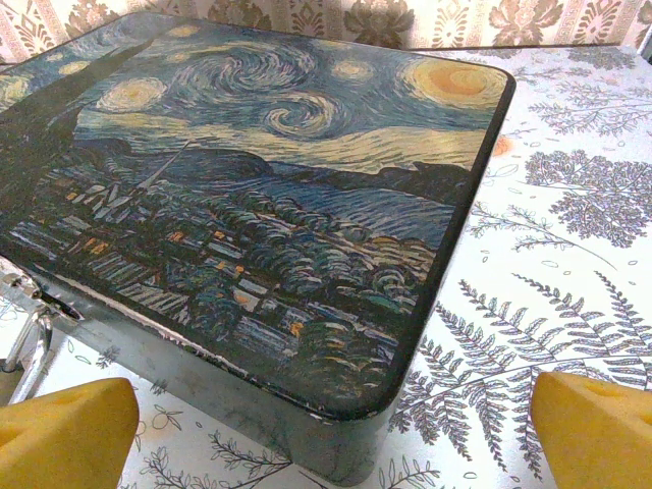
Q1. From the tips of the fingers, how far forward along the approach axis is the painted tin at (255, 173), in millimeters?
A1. 68 millimeters

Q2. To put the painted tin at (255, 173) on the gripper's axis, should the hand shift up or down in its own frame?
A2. up

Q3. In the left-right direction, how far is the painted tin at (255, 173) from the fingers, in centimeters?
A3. left: 2.7 centimeters

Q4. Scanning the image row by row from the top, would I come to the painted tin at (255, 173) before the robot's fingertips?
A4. yes

